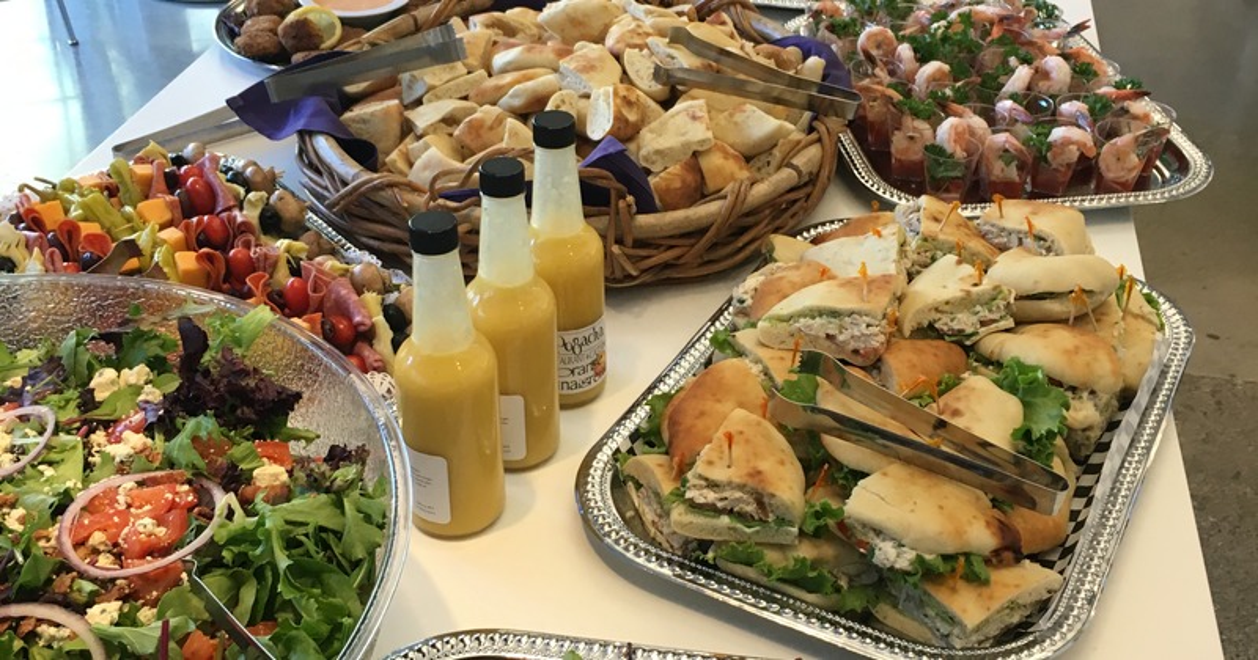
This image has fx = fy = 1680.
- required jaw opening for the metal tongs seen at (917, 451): 3.2 cm
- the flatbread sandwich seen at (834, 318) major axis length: 8.8 cm
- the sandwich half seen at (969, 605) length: 10.0 cm
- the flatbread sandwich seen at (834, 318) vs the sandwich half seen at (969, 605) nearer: the sandwich half
